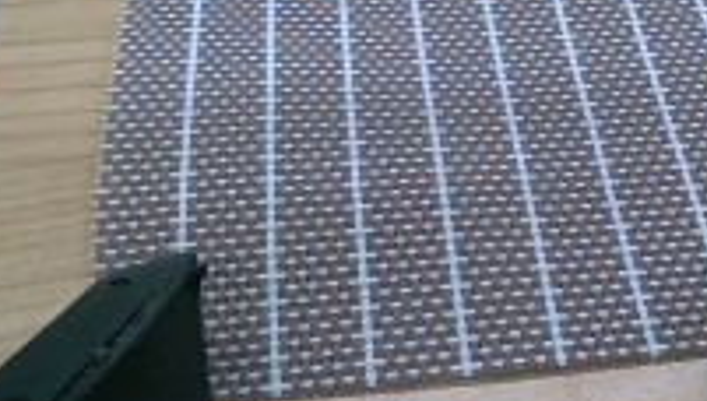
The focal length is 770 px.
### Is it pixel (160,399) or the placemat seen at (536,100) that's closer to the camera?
Pixel (160,399)

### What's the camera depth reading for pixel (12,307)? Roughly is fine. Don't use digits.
One hundred sixteen millimetres

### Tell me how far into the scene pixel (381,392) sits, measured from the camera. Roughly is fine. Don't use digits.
One hundred two millimetres

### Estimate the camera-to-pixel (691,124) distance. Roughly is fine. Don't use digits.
One hundred twenty-one millimetres

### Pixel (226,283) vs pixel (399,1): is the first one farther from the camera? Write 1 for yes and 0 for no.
0

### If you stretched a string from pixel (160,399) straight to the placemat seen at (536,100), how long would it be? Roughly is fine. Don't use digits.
Seventy-eight millimetres

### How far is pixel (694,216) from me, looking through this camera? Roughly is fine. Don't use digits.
One hundred twelve millimetres

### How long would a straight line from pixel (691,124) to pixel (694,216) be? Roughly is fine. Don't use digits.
Eighteen millimetres

